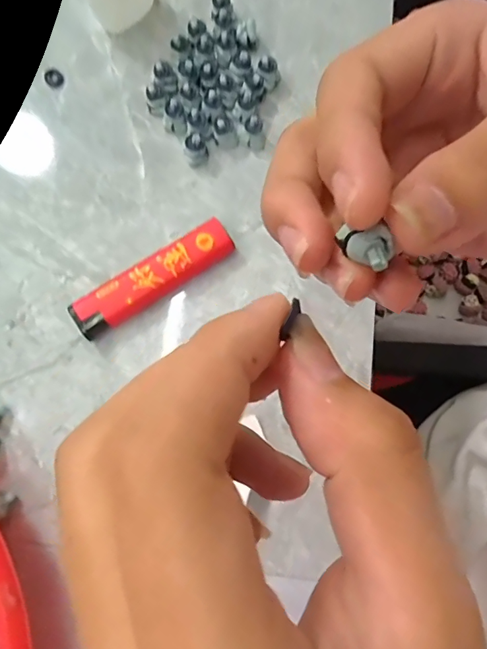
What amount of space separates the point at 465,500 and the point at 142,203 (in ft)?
0.884

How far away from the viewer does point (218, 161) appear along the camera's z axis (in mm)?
216

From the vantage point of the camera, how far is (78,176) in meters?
0.214

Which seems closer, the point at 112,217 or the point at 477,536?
the point at 112,217

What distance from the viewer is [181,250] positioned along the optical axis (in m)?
0.195

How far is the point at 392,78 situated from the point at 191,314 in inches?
4.94

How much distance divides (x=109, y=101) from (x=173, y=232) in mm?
80

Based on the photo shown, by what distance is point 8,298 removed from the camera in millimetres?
202

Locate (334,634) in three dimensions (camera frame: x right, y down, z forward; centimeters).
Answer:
(1.5, 4.9, 6.9)

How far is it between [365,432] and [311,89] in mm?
207

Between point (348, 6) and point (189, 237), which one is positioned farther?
point (348, 6)

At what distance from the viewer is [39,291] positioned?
0.665 feet

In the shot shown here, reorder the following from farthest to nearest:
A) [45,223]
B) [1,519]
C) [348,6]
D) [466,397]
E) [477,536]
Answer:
1. [466,397]
2. [477,536]
3. [348,6]
4. [45,223]
5. [1,519]

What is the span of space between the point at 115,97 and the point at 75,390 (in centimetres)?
14.9

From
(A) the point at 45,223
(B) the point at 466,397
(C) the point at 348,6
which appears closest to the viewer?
(A) the point at 45,223

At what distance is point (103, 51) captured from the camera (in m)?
0.228

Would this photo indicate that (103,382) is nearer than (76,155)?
Yes

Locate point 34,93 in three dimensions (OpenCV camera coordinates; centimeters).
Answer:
(-10.8, -11.9, 22.4)

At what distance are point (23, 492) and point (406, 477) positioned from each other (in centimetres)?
17.1

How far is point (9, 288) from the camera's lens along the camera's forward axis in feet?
0.666

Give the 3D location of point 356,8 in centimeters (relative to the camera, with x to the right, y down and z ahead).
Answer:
(6.0, -17.0, 23.3)

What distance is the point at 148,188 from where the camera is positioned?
213 mm

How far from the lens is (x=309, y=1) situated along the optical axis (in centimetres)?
23.4
